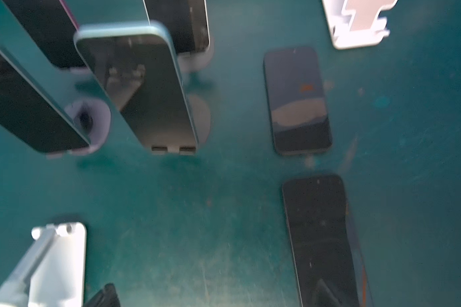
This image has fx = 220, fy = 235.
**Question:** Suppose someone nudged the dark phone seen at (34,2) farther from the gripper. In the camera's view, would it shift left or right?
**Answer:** left

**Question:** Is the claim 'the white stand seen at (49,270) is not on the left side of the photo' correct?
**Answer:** no

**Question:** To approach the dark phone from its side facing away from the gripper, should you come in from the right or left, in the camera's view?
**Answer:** left

